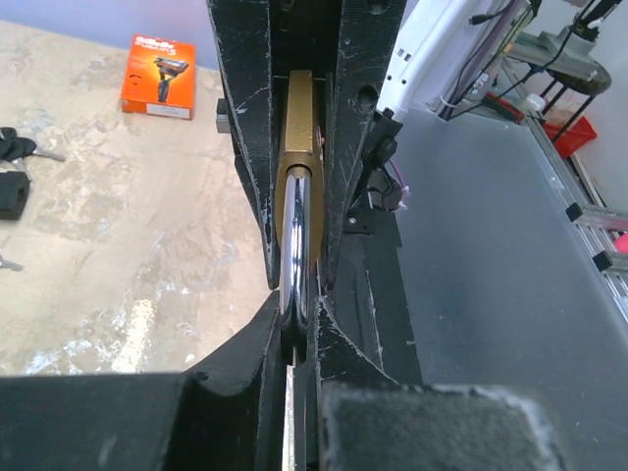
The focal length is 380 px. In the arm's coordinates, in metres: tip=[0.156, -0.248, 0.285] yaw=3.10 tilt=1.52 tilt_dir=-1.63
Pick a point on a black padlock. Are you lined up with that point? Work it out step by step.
Black padlock: pixel (14, 182)
Spot straight below the gripper: (236, 440)
Error right in the picture: about -0.275 m
Error up in the picture: about 0.235 m
Picture right, in the arm's axes = (cos(yaw), sin(yaw)) = (cos(3.10), sin(3.10)) = (-0.999, 0.042)
Picture up, in the arm's axes = (-sin(yaw), cos(yaw)) = (-0.042, -0.999)
Move = error right * picture right + error up * picture up = -0.275 * (-0.999, 0.042) + 0.235 * (-0.042, -0.999) = (0.265, -0.246) m
Target = tip + move = (0.156, -0.248) + (0.265, -0.246) = (0.421, -0.494) m
Length of the move = sqrt(0.265^2 + (-0.246)^2) = 0.362 m
Lined up (within 0.02 m)? 0.362 >= 0.02, so no
